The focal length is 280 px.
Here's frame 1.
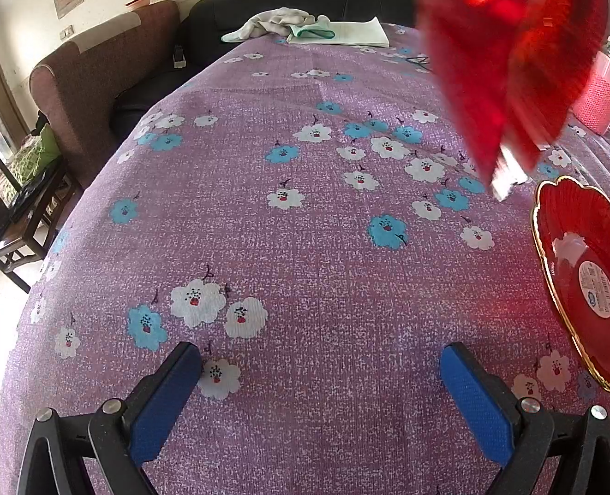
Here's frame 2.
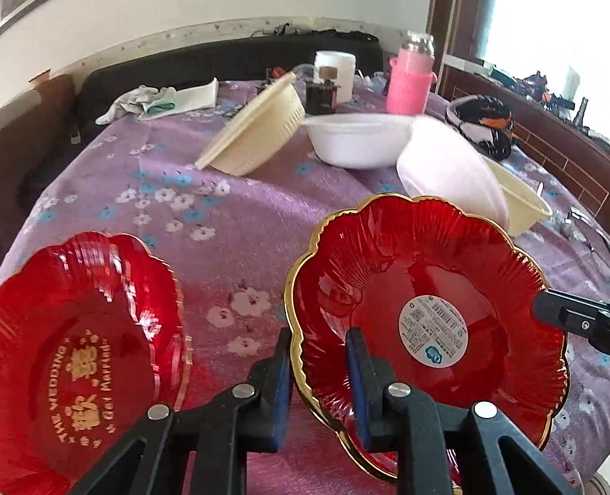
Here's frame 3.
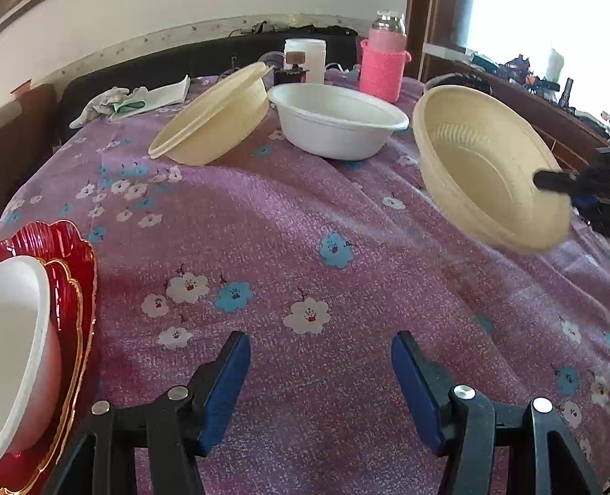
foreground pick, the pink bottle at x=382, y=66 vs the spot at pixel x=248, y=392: The spot at pixel x=248, y=392
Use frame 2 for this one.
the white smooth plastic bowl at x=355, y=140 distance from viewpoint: 10.4 inches
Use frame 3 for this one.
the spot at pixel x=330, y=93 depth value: 12.7 inches
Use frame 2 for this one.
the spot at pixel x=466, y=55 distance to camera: 45.3 inches
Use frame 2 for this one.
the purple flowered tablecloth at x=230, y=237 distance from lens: 9.5 inches
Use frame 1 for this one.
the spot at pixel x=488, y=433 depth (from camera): 2.3 inches
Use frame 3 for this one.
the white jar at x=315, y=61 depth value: 18.7 inches
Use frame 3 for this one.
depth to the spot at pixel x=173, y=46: 48.0 inches
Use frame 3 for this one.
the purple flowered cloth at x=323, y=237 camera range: 7.6 inches
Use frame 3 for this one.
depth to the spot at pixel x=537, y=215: 6.6 inches
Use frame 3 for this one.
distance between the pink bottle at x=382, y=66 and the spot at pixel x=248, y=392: 20.6 inches
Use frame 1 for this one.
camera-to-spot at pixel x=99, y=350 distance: 4.2 inches
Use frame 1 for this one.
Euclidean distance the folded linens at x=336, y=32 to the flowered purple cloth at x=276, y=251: 19.5 inches
